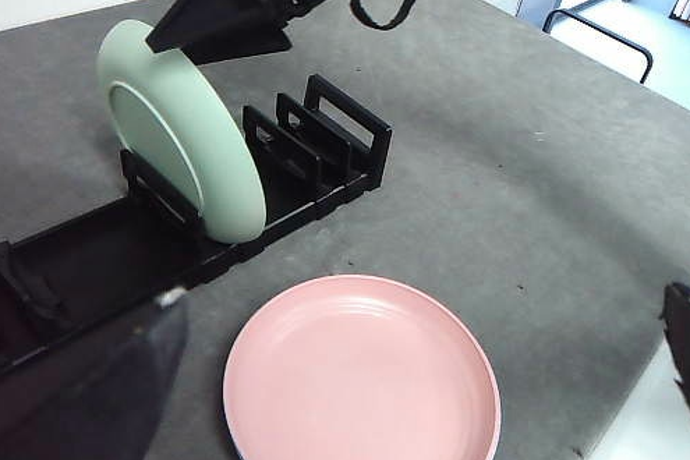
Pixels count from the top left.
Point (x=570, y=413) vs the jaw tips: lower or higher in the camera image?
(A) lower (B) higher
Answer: A
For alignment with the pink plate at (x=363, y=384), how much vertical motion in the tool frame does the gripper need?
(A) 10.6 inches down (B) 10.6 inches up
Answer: A
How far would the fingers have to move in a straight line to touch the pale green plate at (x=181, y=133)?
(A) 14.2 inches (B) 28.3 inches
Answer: A
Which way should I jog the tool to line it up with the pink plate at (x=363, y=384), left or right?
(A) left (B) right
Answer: A
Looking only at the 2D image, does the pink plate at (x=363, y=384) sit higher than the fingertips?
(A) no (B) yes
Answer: A
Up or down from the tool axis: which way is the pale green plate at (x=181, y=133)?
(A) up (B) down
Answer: B
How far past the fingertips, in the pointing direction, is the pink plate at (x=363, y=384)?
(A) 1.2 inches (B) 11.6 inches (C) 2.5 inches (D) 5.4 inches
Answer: B
